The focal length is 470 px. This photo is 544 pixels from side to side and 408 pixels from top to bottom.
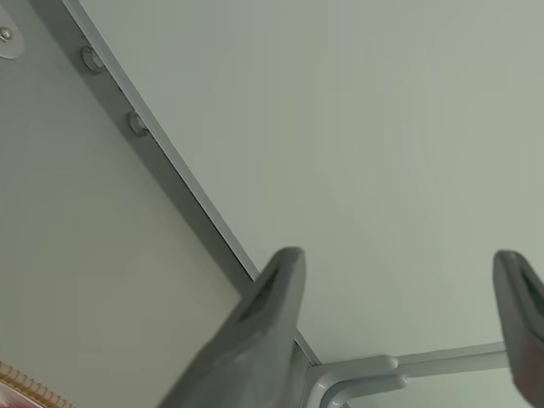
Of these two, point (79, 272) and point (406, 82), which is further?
point (79, 272)

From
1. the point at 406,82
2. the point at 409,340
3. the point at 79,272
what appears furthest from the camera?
the point at 409,340

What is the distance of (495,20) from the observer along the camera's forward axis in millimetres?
479

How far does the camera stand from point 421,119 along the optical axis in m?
0.576

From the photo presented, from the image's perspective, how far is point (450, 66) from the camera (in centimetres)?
52.5

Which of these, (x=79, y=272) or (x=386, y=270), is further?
(x=386, y=270)

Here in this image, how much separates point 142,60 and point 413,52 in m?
0.340

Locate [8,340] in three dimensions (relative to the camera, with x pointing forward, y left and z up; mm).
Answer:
(536, 269, -143)

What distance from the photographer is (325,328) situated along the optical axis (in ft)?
2.844

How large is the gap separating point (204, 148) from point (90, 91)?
6.73 inches

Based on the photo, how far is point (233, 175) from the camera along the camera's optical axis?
711mm

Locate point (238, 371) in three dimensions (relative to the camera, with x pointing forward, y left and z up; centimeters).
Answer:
(7.7, 0.5, -2.7)

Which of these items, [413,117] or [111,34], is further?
[111,34]

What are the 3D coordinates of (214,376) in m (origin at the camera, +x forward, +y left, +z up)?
(0.075, 0.009, -0.027)

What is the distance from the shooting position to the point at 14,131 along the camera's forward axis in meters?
0.606

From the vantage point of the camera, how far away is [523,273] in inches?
3.19

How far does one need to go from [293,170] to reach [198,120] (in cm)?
14.2

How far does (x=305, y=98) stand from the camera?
60.7 cm

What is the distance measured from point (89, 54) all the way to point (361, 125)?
39.7cm

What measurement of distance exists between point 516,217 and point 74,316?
59.8cm

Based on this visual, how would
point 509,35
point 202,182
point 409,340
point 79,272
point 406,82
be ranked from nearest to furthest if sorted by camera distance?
point 509,35, point 406,82, point 79,272, point 202,182, point 409,340

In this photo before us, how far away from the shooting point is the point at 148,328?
696mm

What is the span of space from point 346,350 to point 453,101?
547 mm
